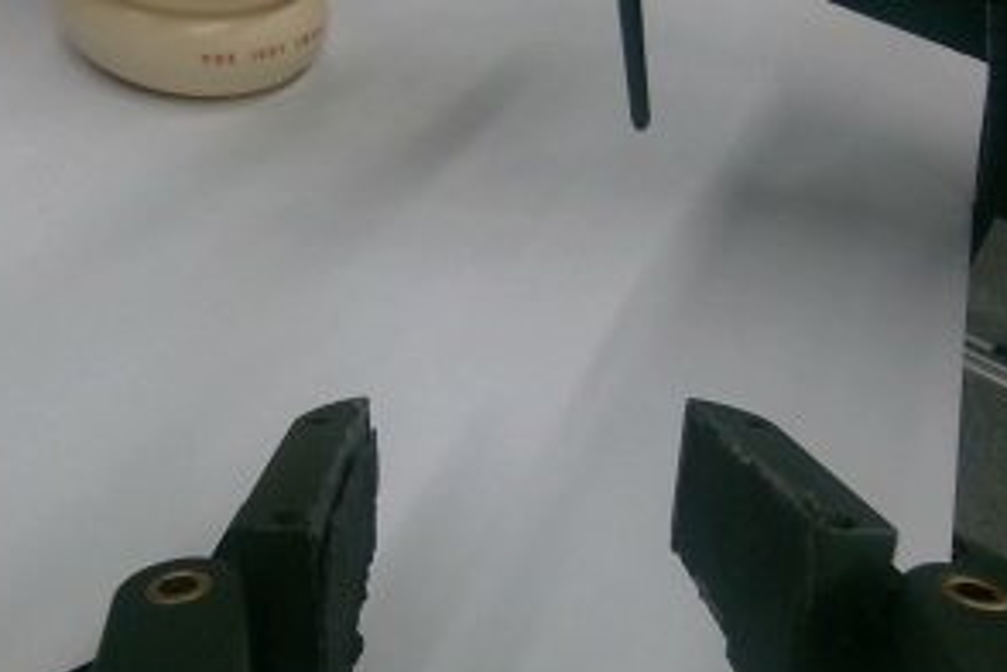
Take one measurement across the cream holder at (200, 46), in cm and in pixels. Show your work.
True size ≈ 8.8 cm
Edges: (77, 49), (320, 49)
Size in the image = 320 − 77 = 243 px
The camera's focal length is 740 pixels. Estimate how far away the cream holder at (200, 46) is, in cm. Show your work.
Depth = focal length × true size ÷ size in the image = 740 × 8.8 ÷ 243 = 26.8 cm
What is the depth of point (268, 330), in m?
0.224
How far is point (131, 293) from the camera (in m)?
0.223
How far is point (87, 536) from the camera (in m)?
0.178
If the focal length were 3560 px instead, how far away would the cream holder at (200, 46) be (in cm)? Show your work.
Depth = focal length × true size ÷ size in the image = 3560 × 8.8 ÷ 243 = 128.9 cm
